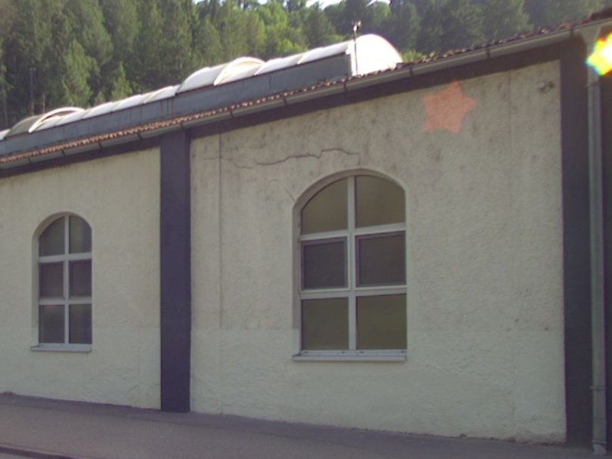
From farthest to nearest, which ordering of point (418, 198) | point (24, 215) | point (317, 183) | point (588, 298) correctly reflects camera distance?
point (24, 215)
point (317, 183)
point (418, 198)
point (588, 298)

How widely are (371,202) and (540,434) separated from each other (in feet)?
10.1

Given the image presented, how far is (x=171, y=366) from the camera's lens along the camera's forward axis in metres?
10.4

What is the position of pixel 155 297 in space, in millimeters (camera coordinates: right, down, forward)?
(-2151, 940, 10743)

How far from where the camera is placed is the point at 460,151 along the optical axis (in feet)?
29.5

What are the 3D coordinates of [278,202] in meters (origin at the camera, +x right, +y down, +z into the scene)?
(-0.38, -0.34, 9.97)

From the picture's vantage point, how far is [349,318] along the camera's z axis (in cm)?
961

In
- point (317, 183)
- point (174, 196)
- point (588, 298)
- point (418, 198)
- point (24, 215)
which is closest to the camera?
point (588, 298)

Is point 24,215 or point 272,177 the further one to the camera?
point 24,215

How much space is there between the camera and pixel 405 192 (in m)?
9.31

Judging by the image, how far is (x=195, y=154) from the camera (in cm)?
1061

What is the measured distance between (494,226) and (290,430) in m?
3.32

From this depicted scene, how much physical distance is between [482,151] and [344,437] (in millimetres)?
3427

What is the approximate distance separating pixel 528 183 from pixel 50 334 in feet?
26.8

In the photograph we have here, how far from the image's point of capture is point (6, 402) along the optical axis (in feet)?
38.8

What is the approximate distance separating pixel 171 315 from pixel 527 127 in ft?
16.1

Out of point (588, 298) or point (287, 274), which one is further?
point (287, 274)

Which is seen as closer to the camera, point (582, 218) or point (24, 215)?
point (582, 218)

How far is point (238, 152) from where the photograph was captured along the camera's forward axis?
10.3 m

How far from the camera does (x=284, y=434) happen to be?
9.24m

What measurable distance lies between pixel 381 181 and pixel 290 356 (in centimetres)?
233

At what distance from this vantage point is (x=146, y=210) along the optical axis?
36.1 ft

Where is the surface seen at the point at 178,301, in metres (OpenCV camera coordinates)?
(-1.75, 0.96, 10.41)
